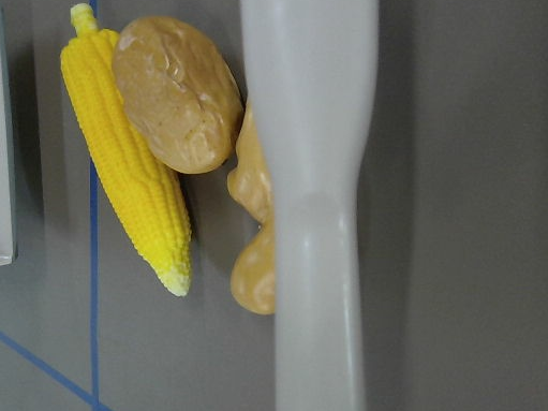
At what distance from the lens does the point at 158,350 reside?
14.70 inches

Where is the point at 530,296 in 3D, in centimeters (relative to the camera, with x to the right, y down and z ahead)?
(10.7, 3.8, 20.6)

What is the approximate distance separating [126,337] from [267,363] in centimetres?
15.0

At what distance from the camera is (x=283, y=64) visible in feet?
0.441

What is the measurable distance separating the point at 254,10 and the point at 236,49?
0.160 m

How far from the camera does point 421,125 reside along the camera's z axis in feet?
0.747

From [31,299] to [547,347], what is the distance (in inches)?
18.44

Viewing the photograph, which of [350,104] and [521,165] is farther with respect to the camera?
[521,165]

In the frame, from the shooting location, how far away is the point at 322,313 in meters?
0.126

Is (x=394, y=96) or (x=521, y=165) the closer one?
(x=521, y=165)

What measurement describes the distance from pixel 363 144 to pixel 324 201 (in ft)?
0.069

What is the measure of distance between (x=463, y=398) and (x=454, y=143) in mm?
117

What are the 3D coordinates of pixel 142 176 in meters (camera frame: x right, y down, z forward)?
(-0.081, -0.018, 0.306)

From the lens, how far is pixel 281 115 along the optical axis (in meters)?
0.135

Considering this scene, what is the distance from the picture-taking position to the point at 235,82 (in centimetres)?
29.4

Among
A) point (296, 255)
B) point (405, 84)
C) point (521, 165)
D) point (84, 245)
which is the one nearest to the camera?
point (296, 255)

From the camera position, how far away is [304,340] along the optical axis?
0.414 ft

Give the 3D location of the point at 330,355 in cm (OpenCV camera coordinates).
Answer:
(1.4, 3.8, 12.5)

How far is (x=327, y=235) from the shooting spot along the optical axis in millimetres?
130

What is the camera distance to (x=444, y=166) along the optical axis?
0.732 feet

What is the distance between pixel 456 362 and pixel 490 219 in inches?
2.71

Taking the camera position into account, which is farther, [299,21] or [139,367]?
[139,367]

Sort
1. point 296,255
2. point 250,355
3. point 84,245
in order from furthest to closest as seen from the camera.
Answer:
point 84,245, point 250,355, point 296,255
